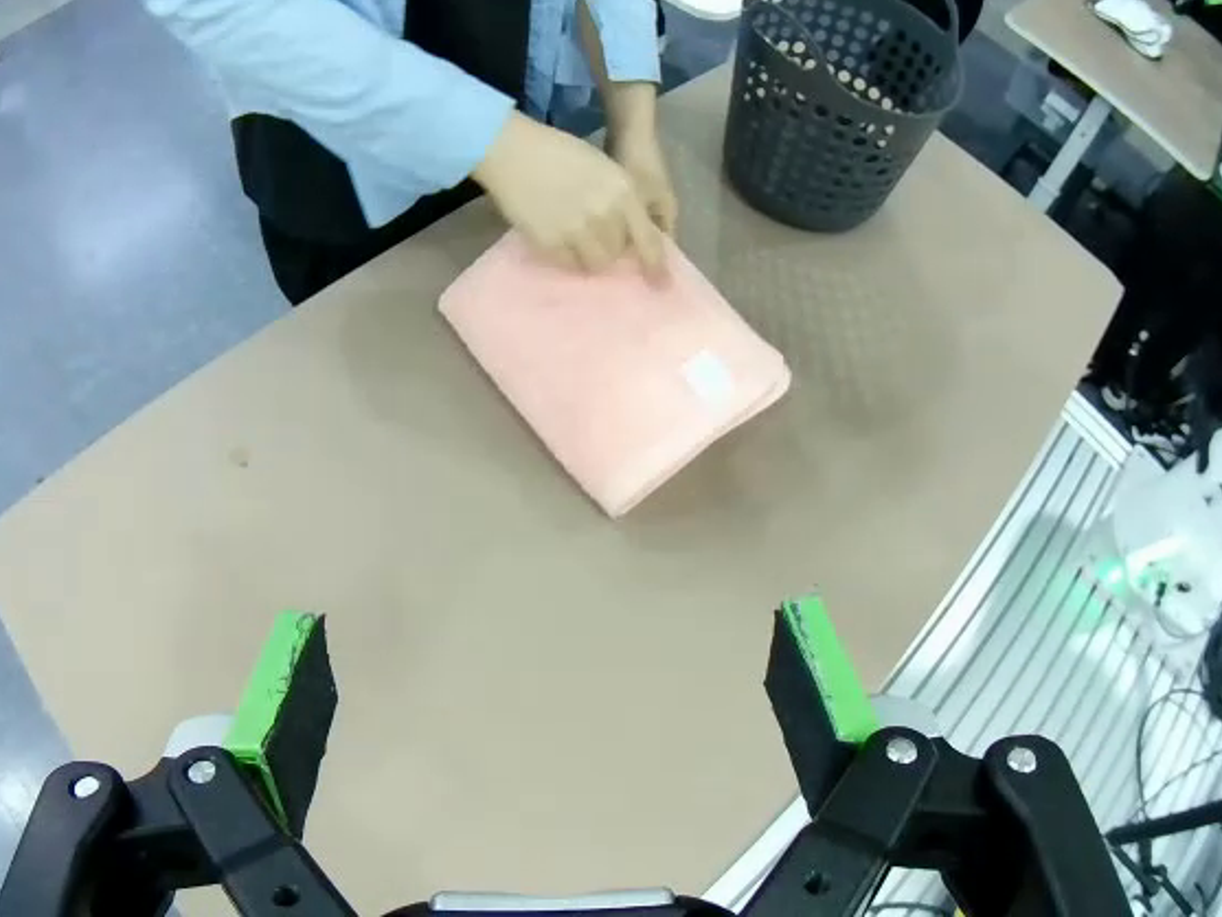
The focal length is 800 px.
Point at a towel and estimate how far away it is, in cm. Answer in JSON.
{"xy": [611, 367], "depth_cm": 63.1}
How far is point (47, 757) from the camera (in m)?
1.207
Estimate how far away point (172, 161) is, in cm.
201.0
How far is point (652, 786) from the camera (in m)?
0.523
